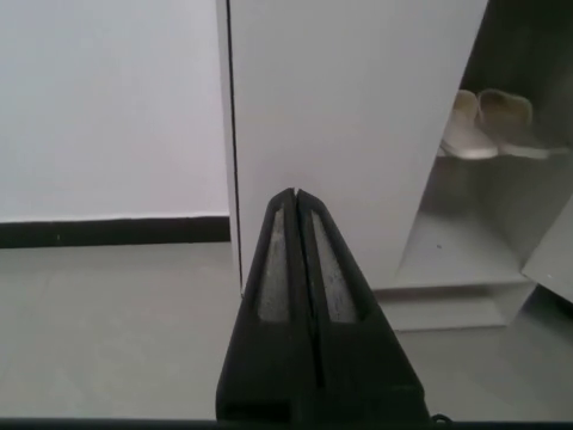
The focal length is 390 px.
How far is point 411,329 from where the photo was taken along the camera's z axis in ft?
2.285

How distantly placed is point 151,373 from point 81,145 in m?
0.407

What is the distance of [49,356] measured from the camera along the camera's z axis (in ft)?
2.057

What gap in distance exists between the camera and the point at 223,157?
720mm

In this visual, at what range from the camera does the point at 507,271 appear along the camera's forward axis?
0.647 m

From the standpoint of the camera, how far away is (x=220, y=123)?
2.215ft

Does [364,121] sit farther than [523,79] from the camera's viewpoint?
No

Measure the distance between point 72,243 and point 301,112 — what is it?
62.7 centimetres

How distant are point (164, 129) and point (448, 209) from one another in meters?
0.537

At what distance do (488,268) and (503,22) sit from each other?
38.9cm

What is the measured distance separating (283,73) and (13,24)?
1.483 ft

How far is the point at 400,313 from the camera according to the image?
0.703 meters

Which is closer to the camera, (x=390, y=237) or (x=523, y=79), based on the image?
(x=390, y=237)

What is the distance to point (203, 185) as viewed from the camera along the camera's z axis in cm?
75.7

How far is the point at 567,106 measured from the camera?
566mm

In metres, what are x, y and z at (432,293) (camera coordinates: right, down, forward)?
(0.267, 0.143, 0.737)

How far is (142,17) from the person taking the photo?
1.837 ft

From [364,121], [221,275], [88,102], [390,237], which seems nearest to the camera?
[364,121]

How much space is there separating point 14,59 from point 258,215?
458 millimetres

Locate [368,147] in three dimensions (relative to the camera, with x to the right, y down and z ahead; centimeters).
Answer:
(8.8, -7.3, 43.3)

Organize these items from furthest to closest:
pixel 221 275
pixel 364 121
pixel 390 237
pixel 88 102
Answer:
pixel 221 275, pixel 88 102, pixel 390 237, pixel 364 121

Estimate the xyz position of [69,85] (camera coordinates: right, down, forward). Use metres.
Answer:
(-0.344, -0.206, 0.608)
